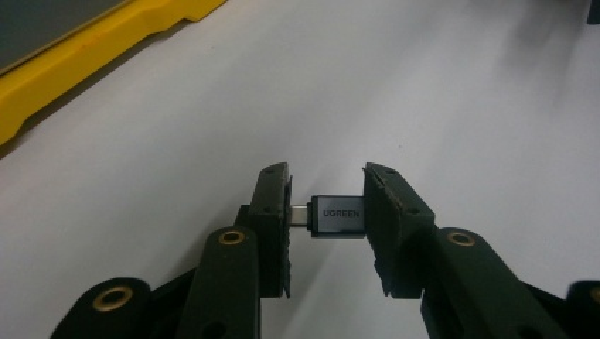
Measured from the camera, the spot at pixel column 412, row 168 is 16.1 cm away.
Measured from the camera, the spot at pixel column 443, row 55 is 20.7 cm away.
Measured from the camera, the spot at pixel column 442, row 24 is 22.4 cm away.
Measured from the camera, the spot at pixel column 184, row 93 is 17.1 cm away.
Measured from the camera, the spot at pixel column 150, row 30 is 17.4 cm away.
